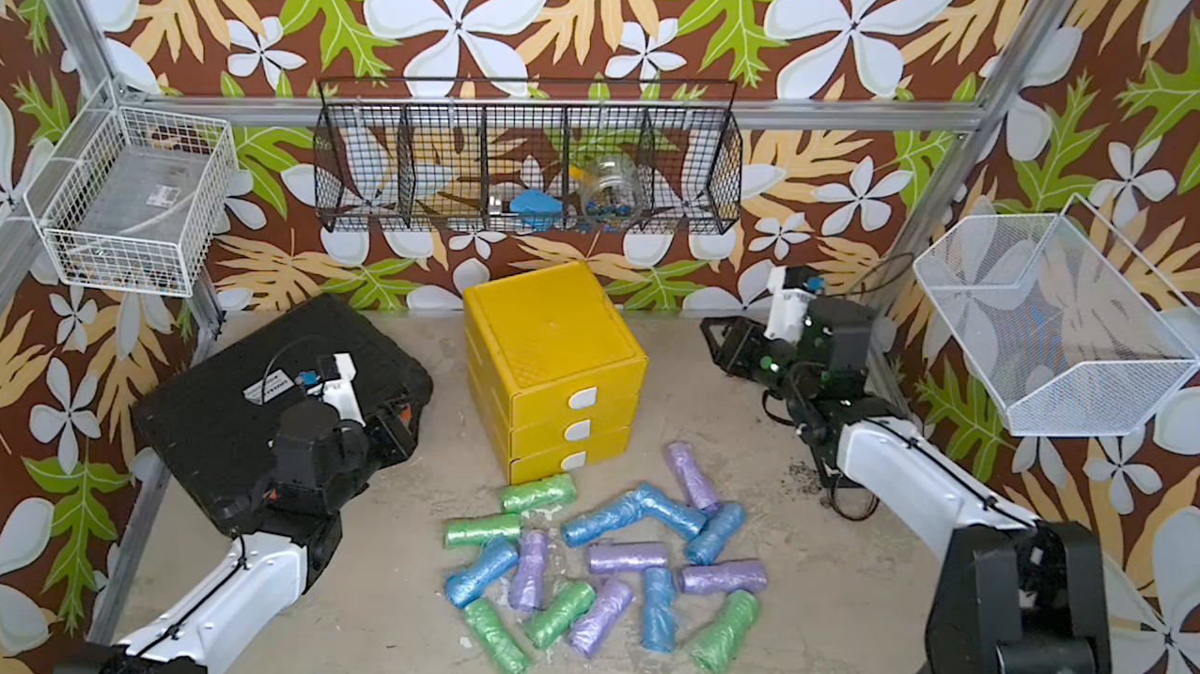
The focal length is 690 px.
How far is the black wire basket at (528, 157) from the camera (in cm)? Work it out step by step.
Actual size ≈ 20.9 cm
Endpoints: (528, 80), (528, 234)
Apparent size = 234 − 80 = 154 px
Distance = focal length × actual size ÷ apparent size = 690 × 20.9 ÷ 154 = 93.6 cm
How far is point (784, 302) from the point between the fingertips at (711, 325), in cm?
11.0
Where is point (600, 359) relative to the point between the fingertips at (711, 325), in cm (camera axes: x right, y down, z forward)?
-14.9, 4.5, -2.5
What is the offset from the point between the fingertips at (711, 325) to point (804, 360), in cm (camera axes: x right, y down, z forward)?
4.7, 5.3, -17.4
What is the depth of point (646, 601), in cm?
89.4
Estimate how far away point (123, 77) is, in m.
0.93
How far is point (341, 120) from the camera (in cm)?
94.1
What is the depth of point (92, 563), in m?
0.92
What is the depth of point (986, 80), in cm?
93.3
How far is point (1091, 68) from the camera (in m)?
0.81
